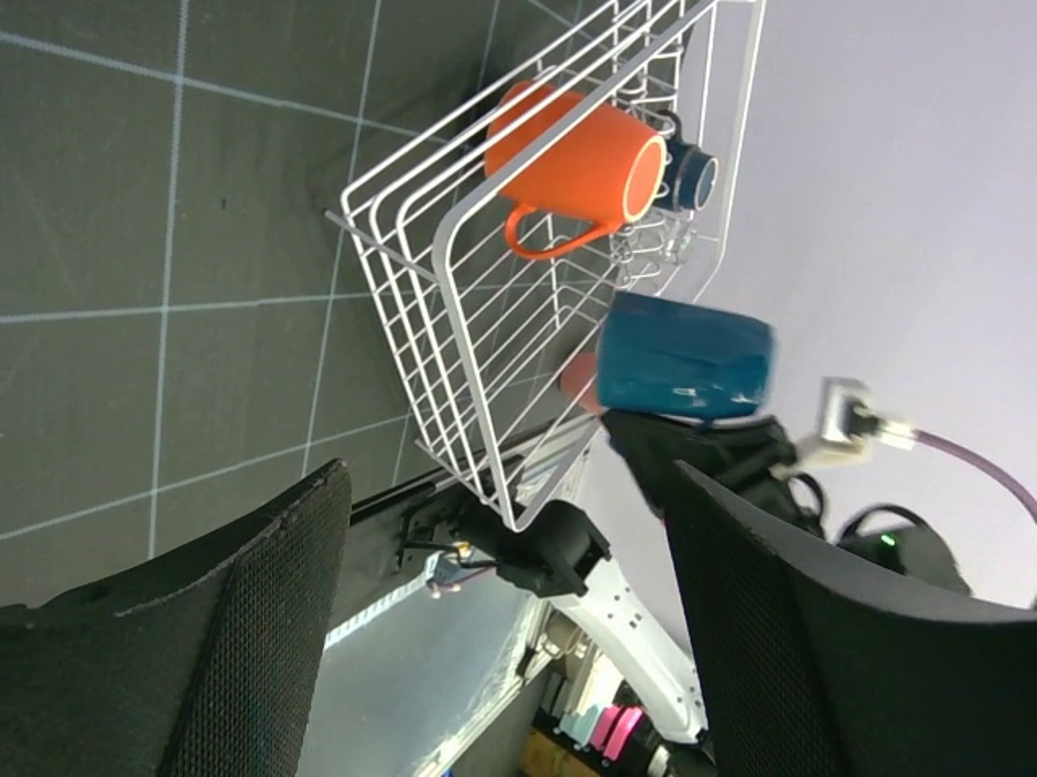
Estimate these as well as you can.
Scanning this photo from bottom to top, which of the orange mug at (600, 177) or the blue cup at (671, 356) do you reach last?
the orange mug
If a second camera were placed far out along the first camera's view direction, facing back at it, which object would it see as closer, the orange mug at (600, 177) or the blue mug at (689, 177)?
the blue mug
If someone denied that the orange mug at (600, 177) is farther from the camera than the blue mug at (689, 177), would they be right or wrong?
right
